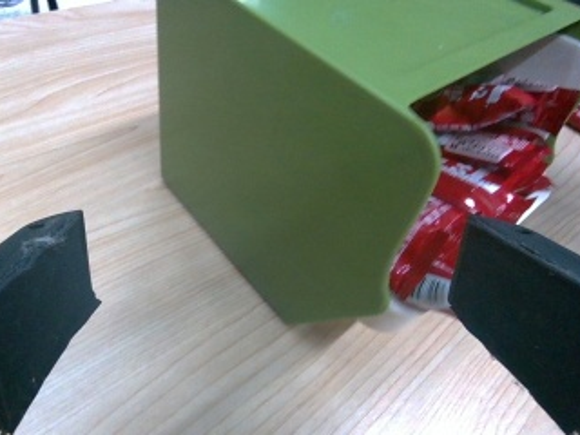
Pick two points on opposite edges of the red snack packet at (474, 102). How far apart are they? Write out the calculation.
True span ~ 1.9 cm
Edge pixels: (473, 86), (476, 130)
Span in pixels = sqrt((476 - 473)**2 + (130 - 86)**2) = 44 px
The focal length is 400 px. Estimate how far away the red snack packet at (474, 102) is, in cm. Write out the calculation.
Depth = focal length * true span / span in pixels = 400 * 1.9 / 44 = 17.3 cm
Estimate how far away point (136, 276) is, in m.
0.206
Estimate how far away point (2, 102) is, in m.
0.281
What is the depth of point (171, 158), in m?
0.222
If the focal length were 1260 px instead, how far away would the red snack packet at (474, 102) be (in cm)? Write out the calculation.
Depth = focal length * true span / span in pixels = 1260 * 1.9 / 44 = 54.4 cm
